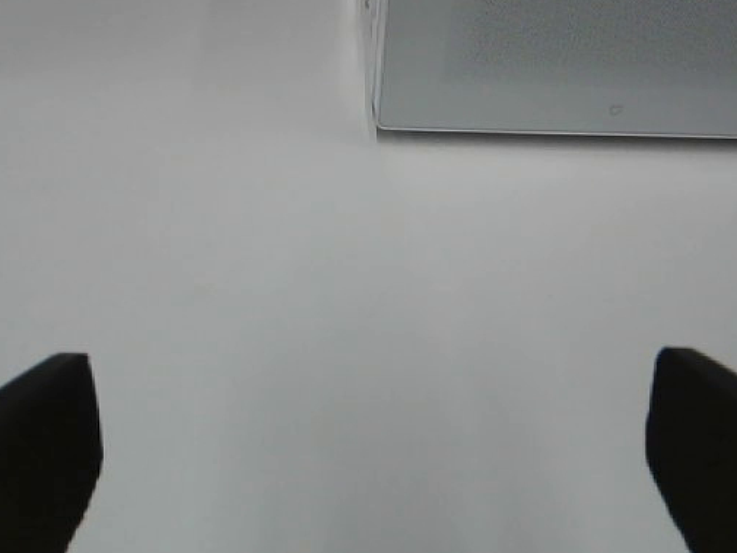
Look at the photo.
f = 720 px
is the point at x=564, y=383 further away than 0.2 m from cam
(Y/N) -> Y.
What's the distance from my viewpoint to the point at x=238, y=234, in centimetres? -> About 45.7 cm.
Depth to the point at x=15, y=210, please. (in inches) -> About 18.3 in.
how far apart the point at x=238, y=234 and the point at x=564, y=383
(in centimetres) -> About 21.5 cm.
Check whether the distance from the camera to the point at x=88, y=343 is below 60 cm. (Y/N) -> Y.
